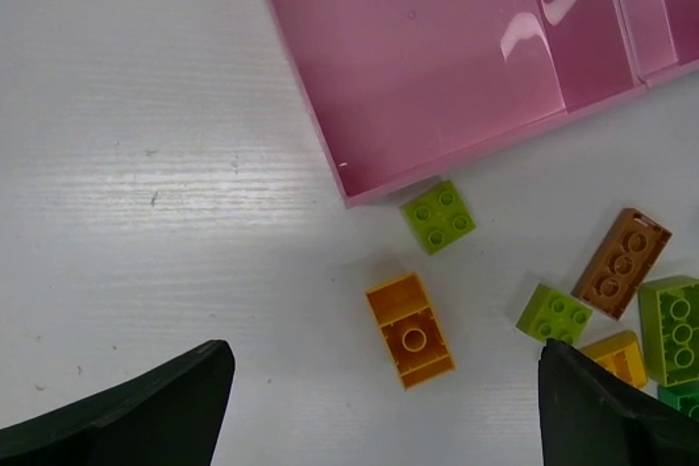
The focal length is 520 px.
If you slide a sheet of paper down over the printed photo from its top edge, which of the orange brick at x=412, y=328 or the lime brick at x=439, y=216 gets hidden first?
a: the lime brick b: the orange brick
a

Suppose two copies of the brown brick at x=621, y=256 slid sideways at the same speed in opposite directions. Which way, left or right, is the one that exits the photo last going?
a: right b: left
b

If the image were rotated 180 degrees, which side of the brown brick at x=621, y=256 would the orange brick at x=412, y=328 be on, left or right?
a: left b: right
b

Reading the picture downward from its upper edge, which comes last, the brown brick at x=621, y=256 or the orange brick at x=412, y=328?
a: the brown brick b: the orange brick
b

